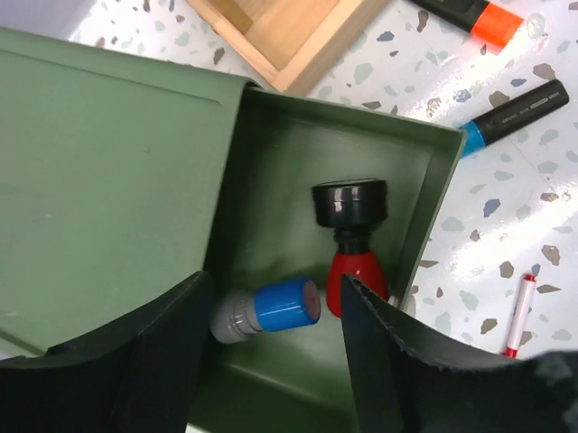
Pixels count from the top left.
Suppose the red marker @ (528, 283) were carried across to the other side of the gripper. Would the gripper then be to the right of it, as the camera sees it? yes
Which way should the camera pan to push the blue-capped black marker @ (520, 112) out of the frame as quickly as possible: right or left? left
